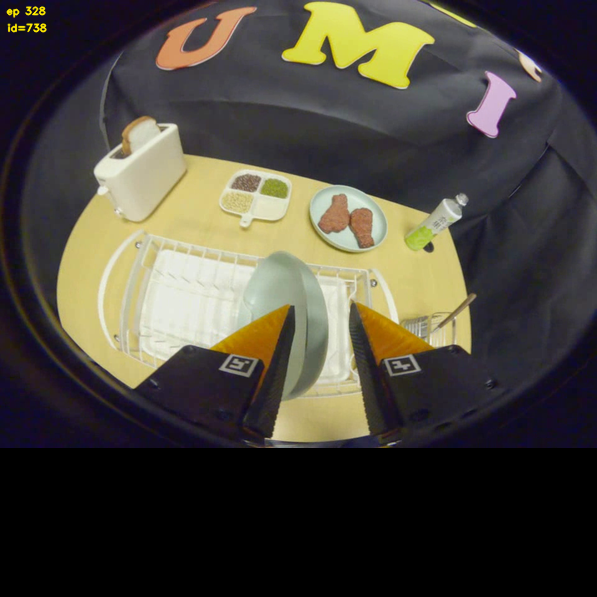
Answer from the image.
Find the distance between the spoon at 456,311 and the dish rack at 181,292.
Around 44.0 centimetres
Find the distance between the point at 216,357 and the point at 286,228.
Around 36.1 centimetres
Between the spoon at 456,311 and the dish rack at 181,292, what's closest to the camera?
The spoon
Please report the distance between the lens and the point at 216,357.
Around 6.6 centimetres
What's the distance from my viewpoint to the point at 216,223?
Around 39.0 centimetres
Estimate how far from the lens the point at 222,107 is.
Around 42.2 centimetres
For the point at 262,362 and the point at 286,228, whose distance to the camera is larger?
The point at 286,228
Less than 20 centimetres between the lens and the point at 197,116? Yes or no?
No
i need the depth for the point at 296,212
Around 45.4 centimetres
